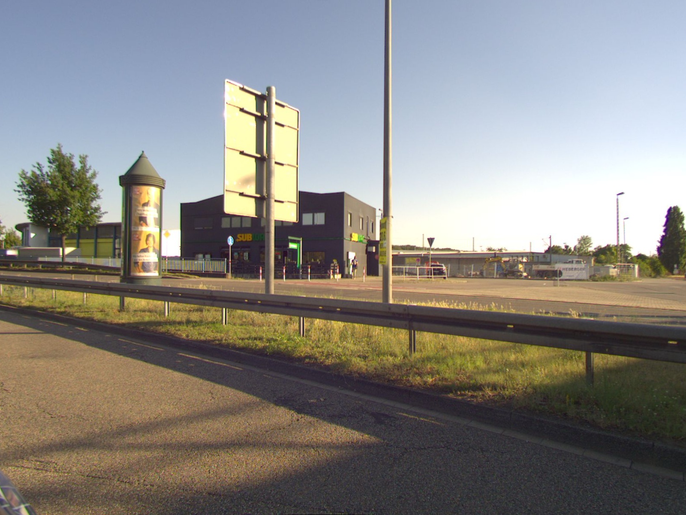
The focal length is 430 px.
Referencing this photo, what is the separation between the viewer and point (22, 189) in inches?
1304

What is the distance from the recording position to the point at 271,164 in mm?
10449

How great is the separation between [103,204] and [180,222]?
334 inches

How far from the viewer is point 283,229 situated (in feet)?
129

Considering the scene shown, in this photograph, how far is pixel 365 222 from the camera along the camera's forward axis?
43.9 m

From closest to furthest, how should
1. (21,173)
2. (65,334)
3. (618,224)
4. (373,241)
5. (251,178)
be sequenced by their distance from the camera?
(65,334)
(251,178)
(21,173)
(373,241)
(618,224)

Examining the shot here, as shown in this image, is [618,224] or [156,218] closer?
[156,218]

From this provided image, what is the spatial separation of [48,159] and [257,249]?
60.4 feet

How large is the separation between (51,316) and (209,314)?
390cm

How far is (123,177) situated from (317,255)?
2972 centimetres

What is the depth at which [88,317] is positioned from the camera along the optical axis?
9363 mm

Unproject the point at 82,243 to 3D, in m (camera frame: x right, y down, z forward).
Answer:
(-33.65, -1.73, 53.83)

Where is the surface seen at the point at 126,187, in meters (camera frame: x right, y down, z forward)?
(-8.32, -2.61, 16.09)

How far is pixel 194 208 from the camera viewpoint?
42681 mm

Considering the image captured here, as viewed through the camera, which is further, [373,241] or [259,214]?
[373,241]

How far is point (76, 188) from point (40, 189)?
2.59 meters

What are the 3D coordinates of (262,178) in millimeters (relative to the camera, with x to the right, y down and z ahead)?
(-2032, -1912, 10600)

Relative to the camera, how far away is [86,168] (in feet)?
113

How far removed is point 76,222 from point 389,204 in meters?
34.8

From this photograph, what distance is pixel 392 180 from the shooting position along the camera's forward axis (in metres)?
8.77

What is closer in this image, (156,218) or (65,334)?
(65,334)

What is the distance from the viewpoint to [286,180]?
1134cm

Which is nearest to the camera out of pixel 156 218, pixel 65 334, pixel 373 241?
pixel 65 334
